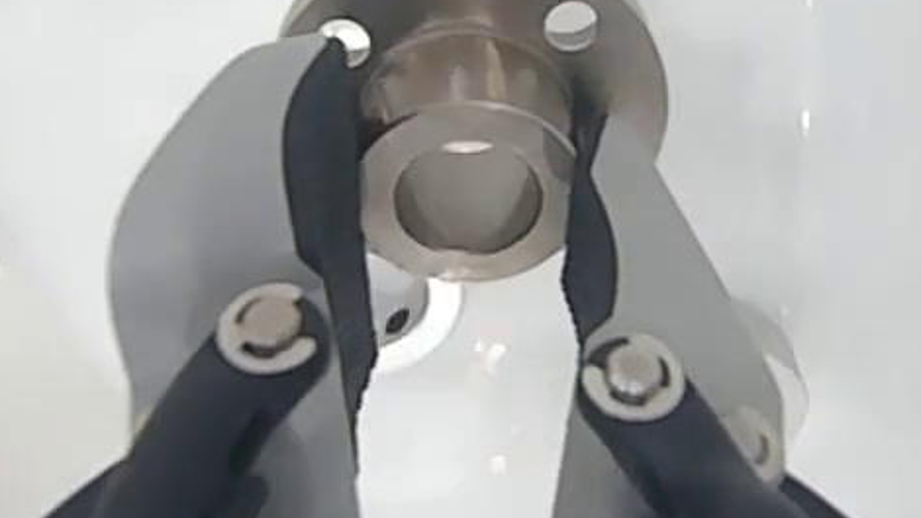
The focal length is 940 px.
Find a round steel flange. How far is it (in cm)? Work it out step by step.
Position in the image: (492, 26)
Edge pixels: (363, 136), (646, 25)
Apparent size = √((646 − 363)² + (136 − 25)²) = 304 px
Real size ≈ 4.4 cm
Depth = focal length × real size / apparent size = 940 × 4.4 / 304 = 13.6 cm
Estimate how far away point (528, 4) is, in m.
0.13
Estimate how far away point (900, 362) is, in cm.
21.4
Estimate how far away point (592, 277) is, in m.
0.11
